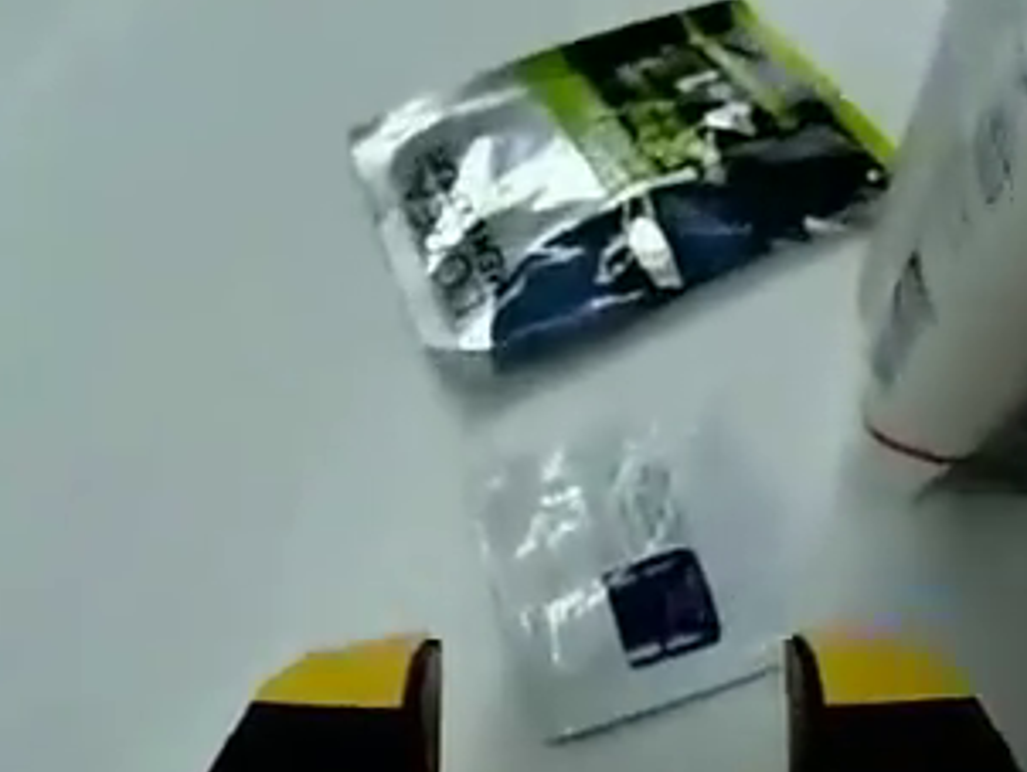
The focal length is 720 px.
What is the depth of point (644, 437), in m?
0.170
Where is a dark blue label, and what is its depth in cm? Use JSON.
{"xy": [620, 583], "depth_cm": 15.1}
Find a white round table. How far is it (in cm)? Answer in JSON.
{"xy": [45, 348], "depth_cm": 19.6}
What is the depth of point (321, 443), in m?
0.174
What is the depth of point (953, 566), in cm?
14.7
